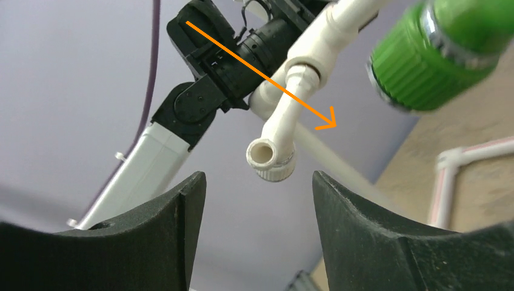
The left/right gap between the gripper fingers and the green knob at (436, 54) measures 6.4 centimetres right.
